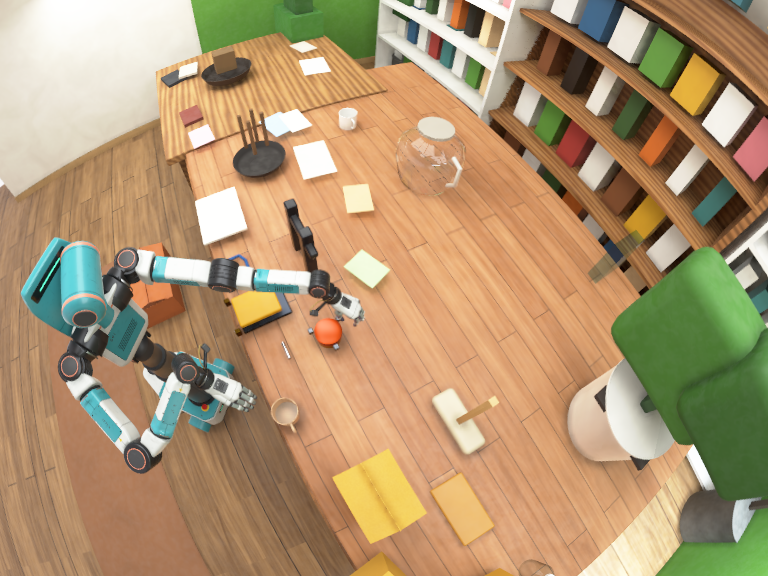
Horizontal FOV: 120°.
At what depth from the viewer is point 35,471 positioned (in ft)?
5.023

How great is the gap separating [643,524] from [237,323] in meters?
2.847

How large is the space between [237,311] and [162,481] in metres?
1.330

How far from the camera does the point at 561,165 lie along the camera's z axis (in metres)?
2.414

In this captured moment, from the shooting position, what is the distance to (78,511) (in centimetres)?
148.7

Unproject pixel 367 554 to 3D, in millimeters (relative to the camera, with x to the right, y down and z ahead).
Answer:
(-58, 936, 1052)

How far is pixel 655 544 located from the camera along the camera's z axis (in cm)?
162.9

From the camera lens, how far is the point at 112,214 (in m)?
2.620

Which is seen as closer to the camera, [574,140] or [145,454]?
[145,454]

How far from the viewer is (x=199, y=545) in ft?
5.116

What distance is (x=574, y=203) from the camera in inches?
99.70

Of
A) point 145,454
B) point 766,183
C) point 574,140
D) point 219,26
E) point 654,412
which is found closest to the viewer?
point 145,454

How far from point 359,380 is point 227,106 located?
6.631 feet

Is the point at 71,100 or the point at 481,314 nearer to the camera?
the point at 481,314

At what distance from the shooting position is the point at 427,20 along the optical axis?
271.9 centimetres

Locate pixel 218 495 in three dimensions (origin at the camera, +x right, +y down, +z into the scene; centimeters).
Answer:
(-95.2, 119.3, 172.8)

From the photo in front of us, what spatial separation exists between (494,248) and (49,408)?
10.362 ft

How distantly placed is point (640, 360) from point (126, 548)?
2.786 metres

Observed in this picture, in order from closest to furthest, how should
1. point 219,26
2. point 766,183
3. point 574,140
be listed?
point 766,183 < point 574,140 < point 219,26

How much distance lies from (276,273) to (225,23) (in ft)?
10.663

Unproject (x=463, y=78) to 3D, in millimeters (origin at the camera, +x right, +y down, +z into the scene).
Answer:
(736, -1939, 2962)

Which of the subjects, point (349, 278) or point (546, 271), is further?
point (546, 271)

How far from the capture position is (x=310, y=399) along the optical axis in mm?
1318
